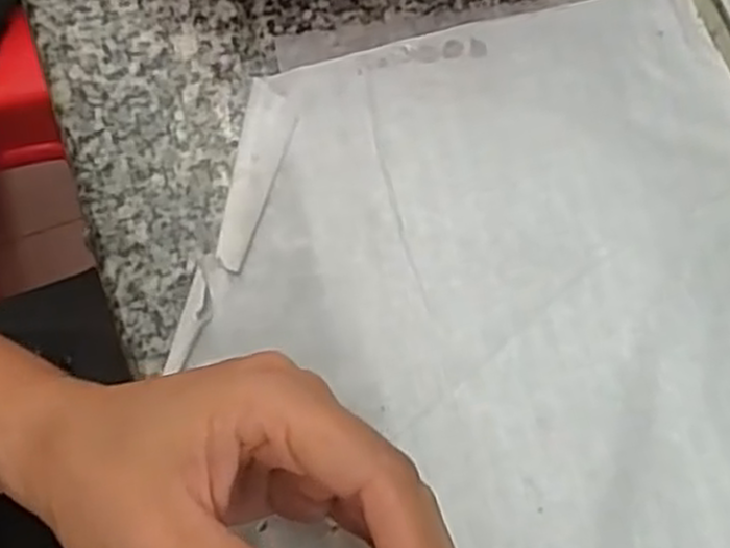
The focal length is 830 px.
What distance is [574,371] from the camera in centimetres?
27.9

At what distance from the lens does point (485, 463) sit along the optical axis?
27.0 centimetres

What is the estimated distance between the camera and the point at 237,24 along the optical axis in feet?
1.039

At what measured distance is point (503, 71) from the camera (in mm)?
307

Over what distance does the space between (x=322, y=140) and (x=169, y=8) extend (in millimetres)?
82

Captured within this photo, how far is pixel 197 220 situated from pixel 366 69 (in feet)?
0.275

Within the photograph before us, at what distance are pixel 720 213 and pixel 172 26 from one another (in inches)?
8.55

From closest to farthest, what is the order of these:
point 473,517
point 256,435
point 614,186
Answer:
point 256,435 → point 473,517 → point 614,186

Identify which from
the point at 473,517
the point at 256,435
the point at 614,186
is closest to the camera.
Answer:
the point at 256,435

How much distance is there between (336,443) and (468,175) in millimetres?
143

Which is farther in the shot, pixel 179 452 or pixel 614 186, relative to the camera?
pixel 614 186

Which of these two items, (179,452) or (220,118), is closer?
(179,452)

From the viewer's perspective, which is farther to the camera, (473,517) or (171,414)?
(473,517)

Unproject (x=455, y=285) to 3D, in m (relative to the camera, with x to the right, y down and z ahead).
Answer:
(0.031, 0.004, 0.287)

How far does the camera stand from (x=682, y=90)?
30.9 centimetres

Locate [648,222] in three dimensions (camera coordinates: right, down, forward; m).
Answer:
(0.102, -0.018, 0.293)

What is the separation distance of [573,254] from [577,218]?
0.013 metres

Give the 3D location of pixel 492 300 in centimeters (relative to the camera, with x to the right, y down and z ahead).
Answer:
(4.4, 0.9, 28.6)

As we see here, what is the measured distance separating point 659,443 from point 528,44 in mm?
152

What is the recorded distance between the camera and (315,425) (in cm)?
18.6

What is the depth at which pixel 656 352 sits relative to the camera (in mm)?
280

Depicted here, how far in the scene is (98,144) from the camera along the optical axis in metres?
0.304

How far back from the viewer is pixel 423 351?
28.0 cm
